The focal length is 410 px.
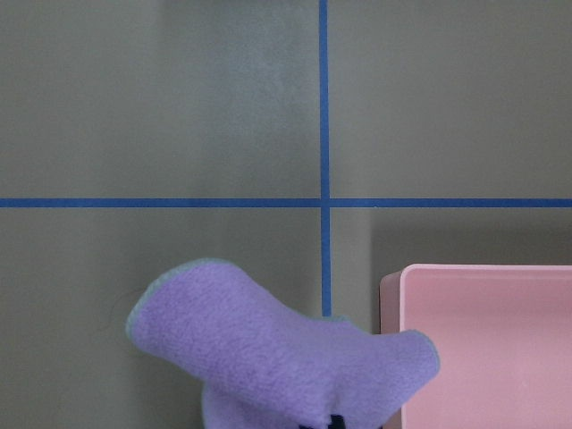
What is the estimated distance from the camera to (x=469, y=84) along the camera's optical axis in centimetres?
49.2

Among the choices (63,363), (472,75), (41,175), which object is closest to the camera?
(63,363)

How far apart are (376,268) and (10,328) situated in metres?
0.39

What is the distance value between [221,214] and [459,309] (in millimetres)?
281

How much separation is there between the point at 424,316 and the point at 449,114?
0.23m

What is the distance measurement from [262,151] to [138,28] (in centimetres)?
20.9

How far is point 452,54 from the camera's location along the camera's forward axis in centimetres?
49.7

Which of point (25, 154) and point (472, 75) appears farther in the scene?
point (472, 75)

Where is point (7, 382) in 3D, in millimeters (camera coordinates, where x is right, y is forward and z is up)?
(-287, 422, -175)

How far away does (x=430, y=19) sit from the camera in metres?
0.50

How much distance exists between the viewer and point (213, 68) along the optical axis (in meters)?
0.48

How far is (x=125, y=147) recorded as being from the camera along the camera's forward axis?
0.47m

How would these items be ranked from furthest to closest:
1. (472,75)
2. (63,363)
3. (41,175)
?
1. (472,75)
2. (41,175)
3. (63,363)

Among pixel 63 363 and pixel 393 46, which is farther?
pixel 393 46

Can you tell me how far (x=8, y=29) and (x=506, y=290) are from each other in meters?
0.64

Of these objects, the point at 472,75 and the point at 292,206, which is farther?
the point at 472,75

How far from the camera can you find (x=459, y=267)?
355mm

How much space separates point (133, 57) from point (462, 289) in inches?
17.96

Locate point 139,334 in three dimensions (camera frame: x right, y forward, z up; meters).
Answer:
(-0.082, 0.231, -0.068)

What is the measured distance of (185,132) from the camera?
0.47 meters

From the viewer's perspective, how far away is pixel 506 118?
48.8cm

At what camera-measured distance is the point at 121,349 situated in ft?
1.42

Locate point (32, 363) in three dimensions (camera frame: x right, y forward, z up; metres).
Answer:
(-0.264, 0.426, -0.156)
